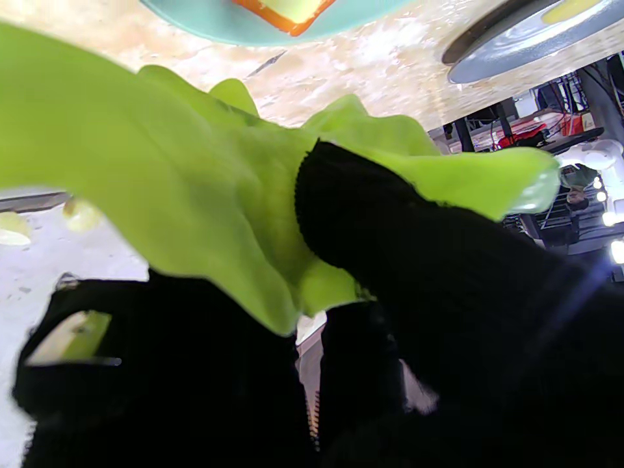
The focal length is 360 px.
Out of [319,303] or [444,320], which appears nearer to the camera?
[444,320]

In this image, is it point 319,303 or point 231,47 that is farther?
point 231,47

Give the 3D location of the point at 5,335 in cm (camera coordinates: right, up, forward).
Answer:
(-29.6, -9.8, 31.4)

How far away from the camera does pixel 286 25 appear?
179mm

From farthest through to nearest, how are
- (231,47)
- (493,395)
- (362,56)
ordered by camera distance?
(362,56), (231,47), (493,395)

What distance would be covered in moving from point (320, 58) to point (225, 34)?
13.8 centimetres

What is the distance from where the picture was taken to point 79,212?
0.378 meters

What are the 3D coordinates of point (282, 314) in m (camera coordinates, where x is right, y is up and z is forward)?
(-0.008, -0.021, 0.091)

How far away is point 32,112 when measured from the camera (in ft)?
0.243

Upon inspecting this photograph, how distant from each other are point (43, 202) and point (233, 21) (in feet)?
1.049

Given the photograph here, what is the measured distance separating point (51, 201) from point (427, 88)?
19.16 inches

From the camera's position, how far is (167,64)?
0.716 feet

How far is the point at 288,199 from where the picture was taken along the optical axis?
4.13 inches

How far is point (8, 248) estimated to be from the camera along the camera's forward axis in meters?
0.328

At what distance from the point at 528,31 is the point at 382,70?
0.130 meters

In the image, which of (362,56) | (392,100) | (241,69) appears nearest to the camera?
(241,69)

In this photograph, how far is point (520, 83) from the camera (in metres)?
0.672

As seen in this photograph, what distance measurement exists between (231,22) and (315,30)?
0.052 metres

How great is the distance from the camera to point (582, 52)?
1.925 ft

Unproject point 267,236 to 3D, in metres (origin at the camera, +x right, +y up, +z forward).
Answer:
(-0.013, -0.001, 0.100)

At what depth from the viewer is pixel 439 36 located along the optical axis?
0.328 meters

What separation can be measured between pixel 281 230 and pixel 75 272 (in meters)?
0.380

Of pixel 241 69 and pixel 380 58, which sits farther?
pixel 380 58
